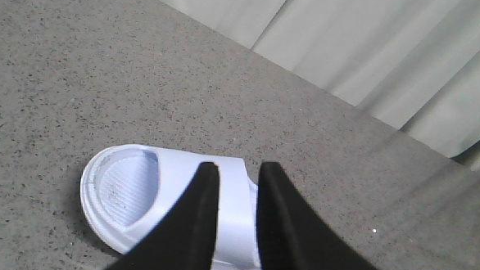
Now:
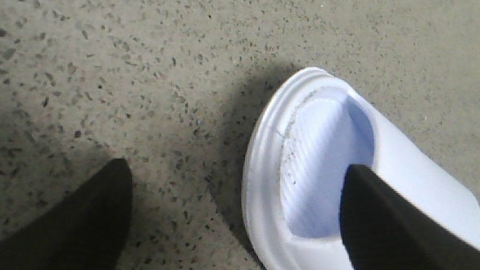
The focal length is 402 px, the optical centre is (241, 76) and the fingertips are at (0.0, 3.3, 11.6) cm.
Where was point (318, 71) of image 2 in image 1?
[113, 146]
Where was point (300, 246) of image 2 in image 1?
[131, 228]
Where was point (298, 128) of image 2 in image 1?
[112, 179]
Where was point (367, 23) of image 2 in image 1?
[156, 108]
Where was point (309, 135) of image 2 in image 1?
[125, 180]
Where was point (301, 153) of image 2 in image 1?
[123, 191]
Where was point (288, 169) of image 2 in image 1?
[115, 201]
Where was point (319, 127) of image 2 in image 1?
[132, 173]
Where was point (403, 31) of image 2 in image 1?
[189, 100]
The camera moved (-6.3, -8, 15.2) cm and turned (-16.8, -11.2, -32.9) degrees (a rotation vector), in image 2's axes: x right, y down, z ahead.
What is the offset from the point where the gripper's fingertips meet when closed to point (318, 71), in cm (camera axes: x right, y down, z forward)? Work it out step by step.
In image 1: (113, 146)
Lens distortion: small
With the camera's turn undone = (113, 146) rotated by (16.8, 11.2, 32.9) degrees = (207, -24)
Shift in x = 207 - 318 = -111 px
Pixels from centre = 207 - 241 = -34 px
Depth = (focal length * move right - pixels from centre * move ahead) / shift = (402 * (-6.3) - (-34) * 15.2) / (-111) = (-2532.6 - (-516.8)) / (-111) = -2015.8 / (-111) = 18.2 cm
Right of the camera = (x - centre x) * depth / focal length = (318 - 241) * 18.2 / 402 = 3.5 cm
Down from the camera = (y - centre y) * depth / focal length = (71 - 76) * 18.2 / 402 = -0.2 cm
From the fingertips = (right, down, depth) - fingertips = (3.5, -0.2, 18.2) - (0.0, 3.3, 11.6) = (3.5, -3.5, 6.6) cm
Would the fingertips close on that exact spot? no
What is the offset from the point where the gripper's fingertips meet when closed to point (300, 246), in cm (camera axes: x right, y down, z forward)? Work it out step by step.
In image 1: (131, 228)
Lens distortion: small
With the camera's turn undone = (131, 228) rotated by (16.8, 11.2, 32.9) degrees = (184, 51)
Shift in y = 51 - 246 = -195 px
Pixels from centre = 51 - 76 = -25 px
Depth = (focal length * move down - pixels from centre * move ahead) / shift = (402 * (-8) - (-25) * 15.2) / (-195) = (-3216 - (-380)) / (-195) = -2836 / (-195) = 14.5 cm
Right of the camera = (x - centre x) * depth / focal length = (300 - 241) * 14.5 / 402 = 2.1 cm
Down from the camera = (y - centre y) * depth / focal length = (246 - 76) * 14.5 / 402 = 6.1 cm
From the fingertips = (right, down, depth) - fingertips = (2.1, 6.1, 14.5) - (0.0, 3.3, 11.6) = (2.1, 2.8, 2.9) cm
Would the fingertips close on that exact spot? no
